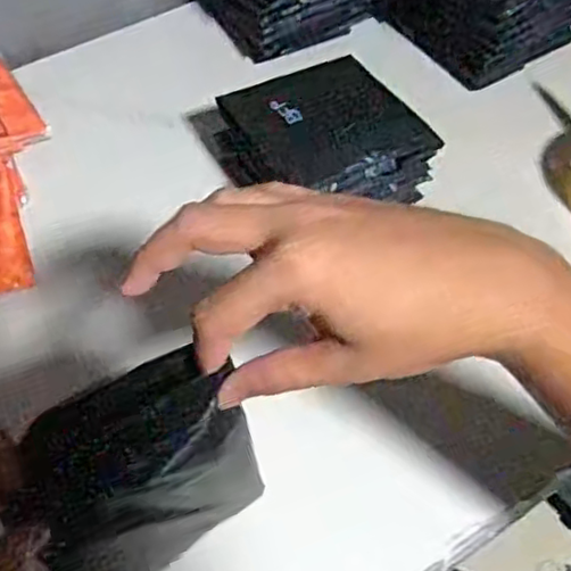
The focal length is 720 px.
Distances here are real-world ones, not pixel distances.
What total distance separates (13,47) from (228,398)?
0.542 m

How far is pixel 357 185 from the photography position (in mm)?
599

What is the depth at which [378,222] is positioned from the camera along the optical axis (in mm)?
308

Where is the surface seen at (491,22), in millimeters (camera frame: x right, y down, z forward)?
(195, -252, 709)

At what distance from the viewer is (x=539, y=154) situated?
68.2cm

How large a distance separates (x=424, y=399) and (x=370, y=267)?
0.259 m

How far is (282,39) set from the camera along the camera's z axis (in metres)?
0.735

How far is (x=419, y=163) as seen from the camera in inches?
23.94

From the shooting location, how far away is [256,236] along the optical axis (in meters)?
0.304

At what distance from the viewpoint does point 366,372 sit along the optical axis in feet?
0.985

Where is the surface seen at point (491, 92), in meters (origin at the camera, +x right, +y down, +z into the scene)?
(0.199, -0.189, 0.725)

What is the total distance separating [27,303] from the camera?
0.576 meters

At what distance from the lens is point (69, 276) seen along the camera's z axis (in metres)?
0.591

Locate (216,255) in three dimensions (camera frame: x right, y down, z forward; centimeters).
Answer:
(-3.1, -1.3, 31.4)
